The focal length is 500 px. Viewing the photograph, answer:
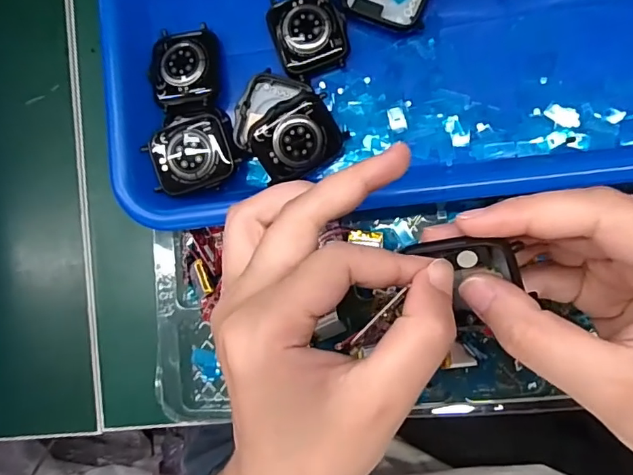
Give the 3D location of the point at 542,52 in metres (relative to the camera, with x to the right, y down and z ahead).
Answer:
(0.114, -0.094, 0.256)

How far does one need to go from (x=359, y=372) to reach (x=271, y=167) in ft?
0.405

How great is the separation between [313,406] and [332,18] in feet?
0.630

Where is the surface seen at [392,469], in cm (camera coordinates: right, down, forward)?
(5.2, 16.0, 34.6)

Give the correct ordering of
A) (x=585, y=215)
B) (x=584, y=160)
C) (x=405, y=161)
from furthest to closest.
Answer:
(x=584, y=160) > (x=405, y=161) > (x=585, y=215)

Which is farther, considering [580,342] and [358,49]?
[358,49]

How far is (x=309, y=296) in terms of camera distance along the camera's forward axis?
0.523 feet

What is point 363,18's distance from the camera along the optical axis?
25.9cm

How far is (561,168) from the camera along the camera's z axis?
25.0 cm

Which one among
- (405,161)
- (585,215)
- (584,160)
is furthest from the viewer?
(584,160)

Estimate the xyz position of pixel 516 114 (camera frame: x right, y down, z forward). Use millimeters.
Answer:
(101, -62, 256)

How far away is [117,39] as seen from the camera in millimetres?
252

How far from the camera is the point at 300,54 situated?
0.257 m

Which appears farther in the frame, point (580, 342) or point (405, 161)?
point (405, 161)

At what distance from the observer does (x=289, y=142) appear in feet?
0.802

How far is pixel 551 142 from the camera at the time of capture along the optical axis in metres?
0.253

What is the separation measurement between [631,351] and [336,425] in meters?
0.095

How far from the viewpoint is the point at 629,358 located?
0.516 feet

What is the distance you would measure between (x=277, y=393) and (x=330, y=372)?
0.064 ft

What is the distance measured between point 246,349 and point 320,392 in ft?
0.096

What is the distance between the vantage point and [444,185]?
256 millimetres

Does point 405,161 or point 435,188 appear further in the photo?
point 435,188

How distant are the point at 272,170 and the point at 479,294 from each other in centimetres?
12.2
